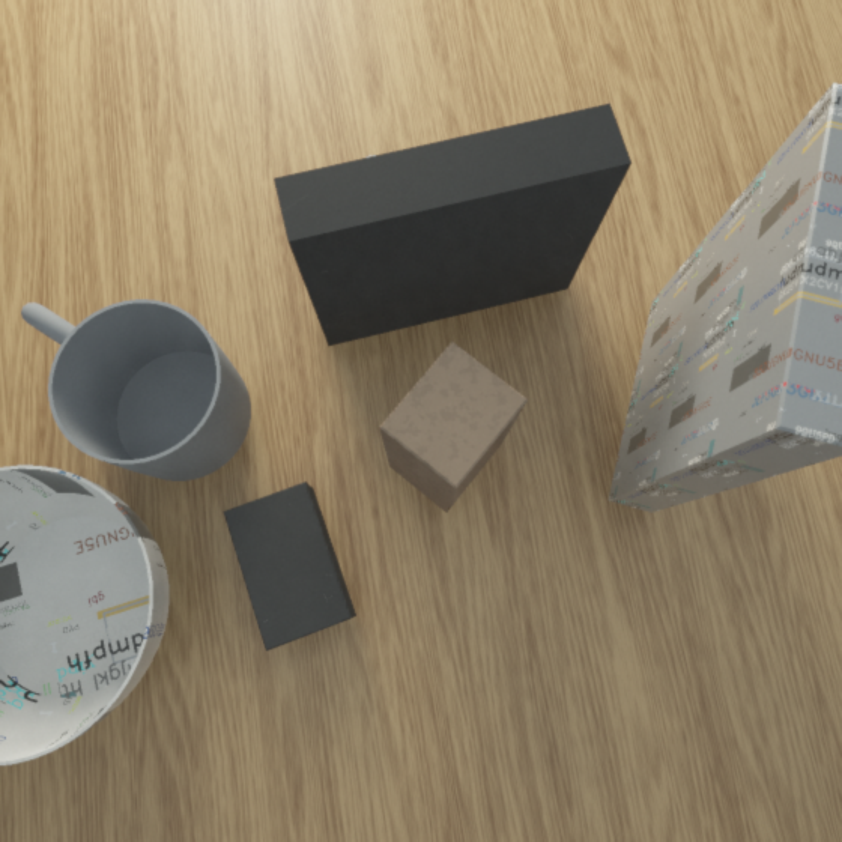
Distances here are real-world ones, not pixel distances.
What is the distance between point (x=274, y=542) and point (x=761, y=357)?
20.6 centimeters
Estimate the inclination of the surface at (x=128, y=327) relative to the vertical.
1°
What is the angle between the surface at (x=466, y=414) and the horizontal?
0°
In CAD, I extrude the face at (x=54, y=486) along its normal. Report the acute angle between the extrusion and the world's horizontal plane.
14°
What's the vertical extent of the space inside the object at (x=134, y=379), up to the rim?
5.8 centimeters
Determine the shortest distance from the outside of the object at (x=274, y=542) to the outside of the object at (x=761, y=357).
13.1 centimeters
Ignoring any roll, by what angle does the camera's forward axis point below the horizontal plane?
77°
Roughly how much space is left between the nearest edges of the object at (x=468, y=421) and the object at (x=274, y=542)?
3.8 centimeters
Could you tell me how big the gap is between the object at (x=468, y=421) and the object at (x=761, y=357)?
5.7 centimeters
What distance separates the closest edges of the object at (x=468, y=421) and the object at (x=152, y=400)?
7.1 centimeters
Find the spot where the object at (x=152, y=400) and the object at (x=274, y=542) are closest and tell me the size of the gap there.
2.4 centimeters
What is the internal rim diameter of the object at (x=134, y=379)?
6.7 centimeters
